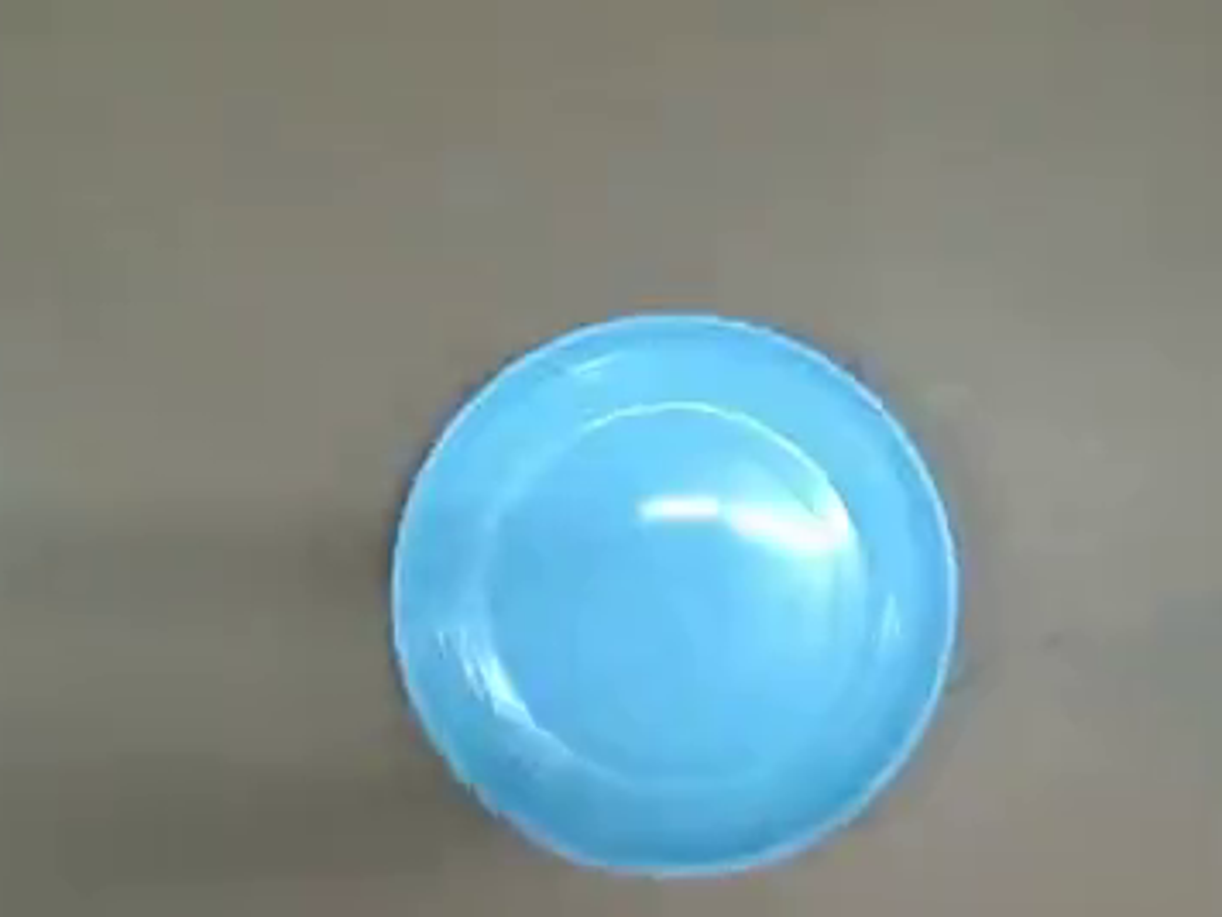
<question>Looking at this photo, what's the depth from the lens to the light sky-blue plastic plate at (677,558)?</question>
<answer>~48.6 cm.</answer>
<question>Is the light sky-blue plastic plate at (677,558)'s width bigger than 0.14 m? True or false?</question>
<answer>True.</answer>
